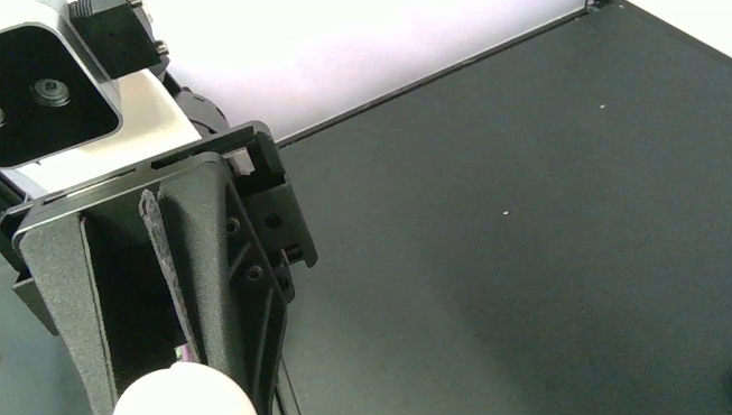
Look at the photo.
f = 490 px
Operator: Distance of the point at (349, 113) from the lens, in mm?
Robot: The depth is 778 mm.
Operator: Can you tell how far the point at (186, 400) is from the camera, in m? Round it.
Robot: Roughly 0.11 m from the viewpoint.
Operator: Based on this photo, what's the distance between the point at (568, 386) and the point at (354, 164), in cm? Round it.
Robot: Around 38 cm.
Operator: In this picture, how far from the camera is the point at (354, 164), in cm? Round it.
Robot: It's roughly 69 cm from the lens.
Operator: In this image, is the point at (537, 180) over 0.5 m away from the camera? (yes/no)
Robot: yes
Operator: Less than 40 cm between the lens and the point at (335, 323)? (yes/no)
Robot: no
